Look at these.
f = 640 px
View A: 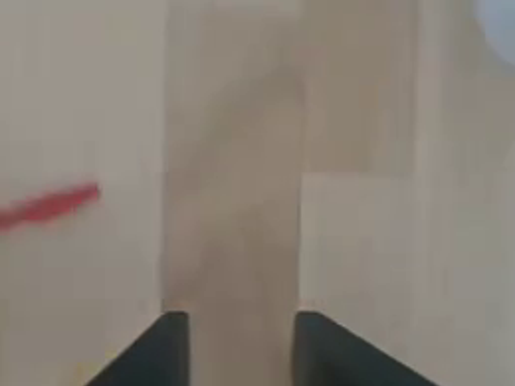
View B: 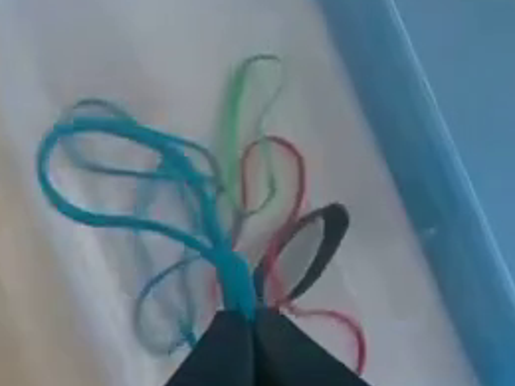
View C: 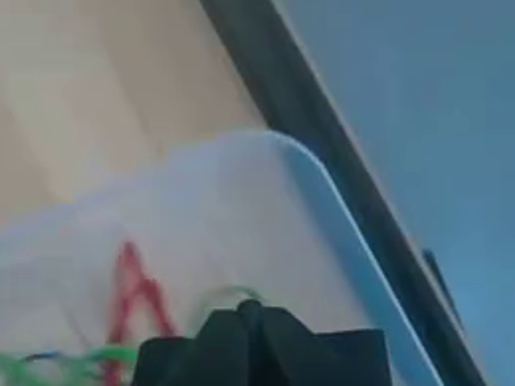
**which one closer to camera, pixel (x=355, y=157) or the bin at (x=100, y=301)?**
the bin at (x=100, y=301)

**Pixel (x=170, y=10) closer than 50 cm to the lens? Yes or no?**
yes

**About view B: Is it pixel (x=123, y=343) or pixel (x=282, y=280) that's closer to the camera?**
pixel (x=123, y=343)

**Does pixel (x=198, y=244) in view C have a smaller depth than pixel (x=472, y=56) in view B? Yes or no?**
yes

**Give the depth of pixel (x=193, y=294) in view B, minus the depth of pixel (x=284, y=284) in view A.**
6.8 cm

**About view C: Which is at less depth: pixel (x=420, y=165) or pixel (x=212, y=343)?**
pixel (x=212, y=343)

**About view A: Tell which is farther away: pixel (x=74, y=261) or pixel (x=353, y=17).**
pixel (x=353, y=17)

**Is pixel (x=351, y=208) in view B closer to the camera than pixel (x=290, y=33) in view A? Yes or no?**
no

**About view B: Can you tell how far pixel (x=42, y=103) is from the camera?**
26.1 cm

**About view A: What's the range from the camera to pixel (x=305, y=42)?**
21.3 cm

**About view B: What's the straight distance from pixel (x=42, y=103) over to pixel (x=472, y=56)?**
23.7 cm

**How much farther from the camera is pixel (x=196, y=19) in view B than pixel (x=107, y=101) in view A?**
12.8 cm

